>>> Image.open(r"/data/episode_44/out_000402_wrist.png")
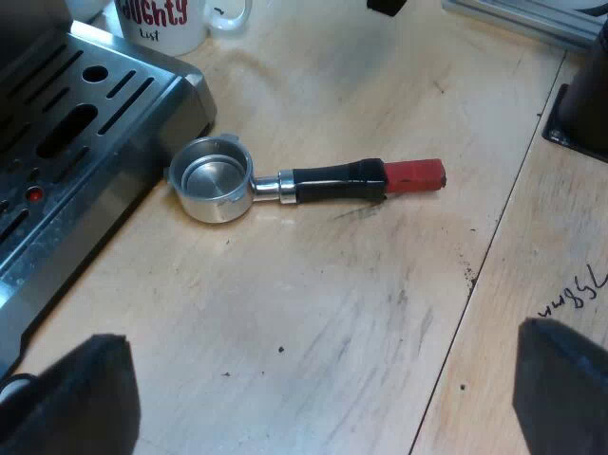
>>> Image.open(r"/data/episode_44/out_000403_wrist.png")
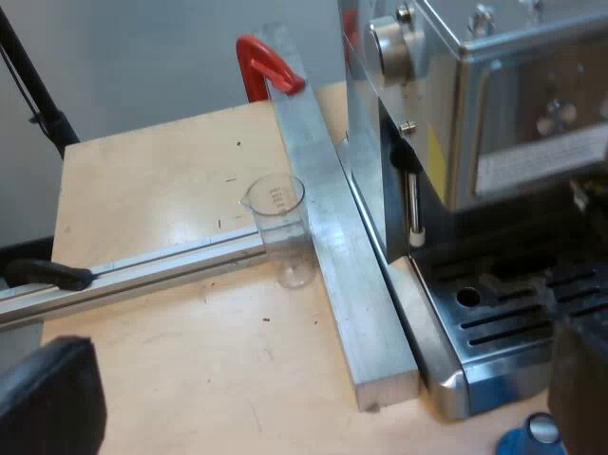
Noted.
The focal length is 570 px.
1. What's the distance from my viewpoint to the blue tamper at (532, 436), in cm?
38.0
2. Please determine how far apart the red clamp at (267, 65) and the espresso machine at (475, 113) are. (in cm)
49.4
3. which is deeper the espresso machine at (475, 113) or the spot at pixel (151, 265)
spot at pixel (151, 265)
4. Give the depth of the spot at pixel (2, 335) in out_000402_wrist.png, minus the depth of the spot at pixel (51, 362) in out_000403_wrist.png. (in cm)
23.6
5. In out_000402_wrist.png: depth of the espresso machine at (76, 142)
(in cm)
39.6
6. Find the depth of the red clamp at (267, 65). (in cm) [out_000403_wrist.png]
70.8
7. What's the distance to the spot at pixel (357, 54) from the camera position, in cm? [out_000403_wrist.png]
42.7
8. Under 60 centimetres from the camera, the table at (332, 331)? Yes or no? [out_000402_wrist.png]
Yes
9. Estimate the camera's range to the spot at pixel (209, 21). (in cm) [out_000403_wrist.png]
116.6
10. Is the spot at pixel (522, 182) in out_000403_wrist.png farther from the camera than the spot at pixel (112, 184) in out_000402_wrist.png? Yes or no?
No
